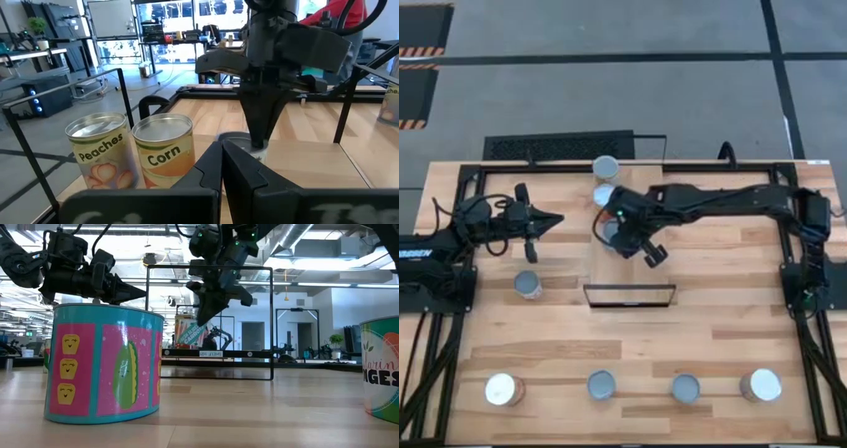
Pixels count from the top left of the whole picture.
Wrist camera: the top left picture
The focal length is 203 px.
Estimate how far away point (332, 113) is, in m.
0.558
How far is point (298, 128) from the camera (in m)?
0.492
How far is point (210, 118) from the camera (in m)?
0.573
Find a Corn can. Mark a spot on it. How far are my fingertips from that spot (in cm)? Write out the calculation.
Where the fingertips would meet: pixel (220, 149), depth: about 11.0 cm
Corn can: pixel (163, 151), depth: about 20.7 cm
Forward = object depth - fingertip depth = 20.7 - 11.0 = 9.7 cm
Right of the fingertips: about -4.9 cm
Down from the fingertips: about 1.9 cm
Straight-line distance = sqrt(forward^2 + right^2 + down^2) = sqrt(9.7^2 + (-4.9)^2 + 1.9^2) = 11.0 cm
